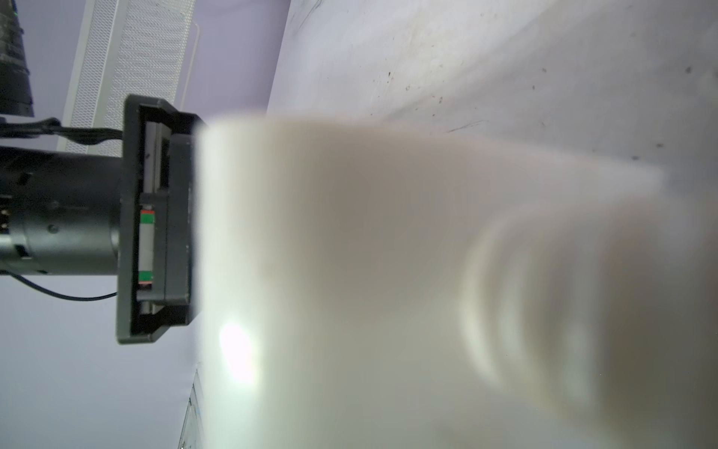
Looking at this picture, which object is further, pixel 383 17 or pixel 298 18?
pixel 298 18

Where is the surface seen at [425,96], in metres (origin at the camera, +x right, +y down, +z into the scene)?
(0.051, -0.085, 0.185)

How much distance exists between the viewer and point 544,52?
0.131 m

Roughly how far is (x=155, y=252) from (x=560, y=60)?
0.701ft

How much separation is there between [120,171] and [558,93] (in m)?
0.220

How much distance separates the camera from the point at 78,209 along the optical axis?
0.115 metres

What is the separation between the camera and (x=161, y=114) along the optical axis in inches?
4.72

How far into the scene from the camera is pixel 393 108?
0.208m

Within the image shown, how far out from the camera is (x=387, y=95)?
8.47 inches

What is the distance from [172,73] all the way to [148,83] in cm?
3.1

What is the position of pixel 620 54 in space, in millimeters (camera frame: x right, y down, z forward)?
(116, -68, 110)

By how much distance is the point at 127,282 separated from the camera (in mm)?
113

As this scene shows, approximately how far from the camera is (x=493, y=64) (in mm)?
151

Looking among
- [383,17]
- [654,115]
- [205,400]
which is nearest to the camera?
[654,115]

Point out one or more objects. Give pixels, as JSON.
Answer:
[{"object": "strip", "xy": [350, 253]}]

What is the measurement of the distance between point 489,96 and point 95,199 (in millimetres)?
212

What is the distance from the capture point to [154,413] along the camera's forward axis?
0.489 m

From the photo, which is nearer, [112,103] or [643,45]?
[643,45]
